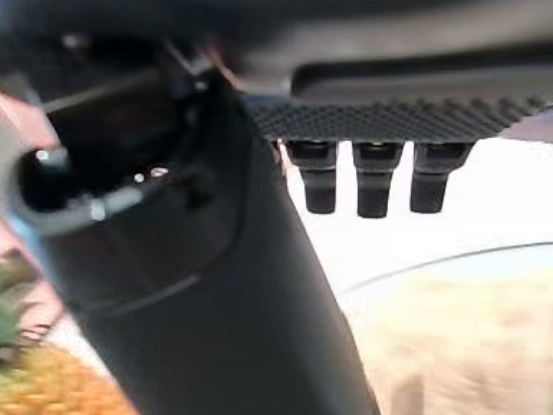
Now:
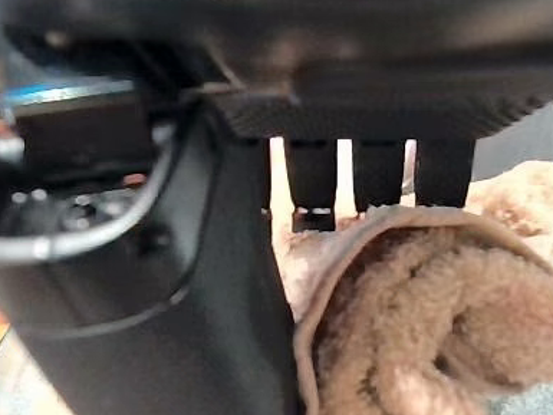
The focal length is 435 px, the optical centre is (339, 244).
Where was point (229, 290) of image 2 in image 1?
moved
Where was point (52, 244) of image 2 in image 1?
moved
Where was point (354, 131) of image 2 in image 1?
on the gripper
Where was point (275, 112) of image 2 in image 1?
on the gripper
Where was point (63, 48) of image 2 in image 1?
on the gripper
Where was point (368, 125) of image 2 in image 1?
on the gripper
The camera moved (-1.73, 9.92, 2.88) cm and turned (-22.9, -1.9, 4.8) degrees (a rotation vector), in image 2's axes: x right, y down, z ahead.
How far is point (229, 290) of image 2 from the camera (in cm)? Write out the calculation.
In image 1: it moved, so can't triangulate
Depth ~ 6.4 cm
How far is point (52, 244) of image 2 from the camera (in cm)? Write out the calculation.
In image 1: it moved, so can't triangulate
Depth ~ 5.1 cm
